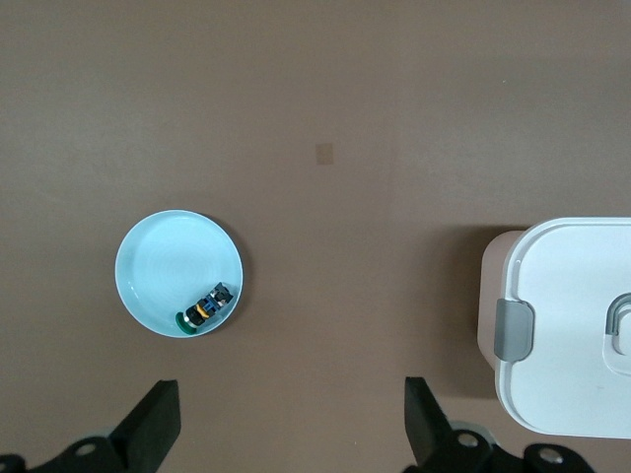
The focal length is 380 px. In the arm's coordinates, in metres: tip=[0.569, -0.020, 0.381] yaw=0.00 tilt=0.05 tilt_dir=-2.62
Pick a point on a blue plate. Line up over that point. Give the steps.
Blue plate: at (174, 256)
Spot straight below the gripper: (322, 253)
Offset right in the image ≈ -0.217 m
Offset up in the image ≈ 0.000 m
Image right, in the arm's axes = (cos(yaw), sin(yaw)) = (cos(0.00), sin(0.00)) = (1.000, 0.000)
Image up, in the arm's axes = (-sin(yaw), cos(yaw)) = (0.000, 1.000)
Move = offset right × image right + offset up × image up = -0.217 × (1.000, 0.000) + 0.000 × (0.000, 1.000) = (-0.217, 0.000) m
New position = tip + move = (0.569, -0.020) + (-0.217, 0.000) = (0.352, -0.020) m
Distance to move = √((-0.217)² + 0.000²) = 0.217 m
Lined up to begin with (within 0.02 m)? 0.217 ≥ 0.02, so no
